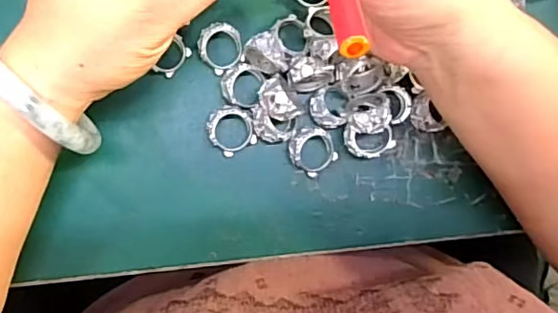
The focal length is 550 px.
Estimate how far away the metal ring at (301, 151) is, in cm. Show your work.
Edge pixels: (296, 129), (327, 167)
Actual size ≈ 2.6 cm
Size in pixels = √((327 - 296)² + (167 - 129)²) = 49 px
Distance = focal length · actual size / size in pixels = 550 · 2.6 / 49 = 29.2 cm
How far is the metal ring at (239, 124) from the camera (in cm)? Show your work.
Edge pixels: (230, 106), (230, 158)
Actual size ≈ 2.8 cm
Size in pixels = 158 - 106 = 52 px
Distance = focal length · actual size / size in pixels = 550 · 2.8 / 52 = 29.6 cm
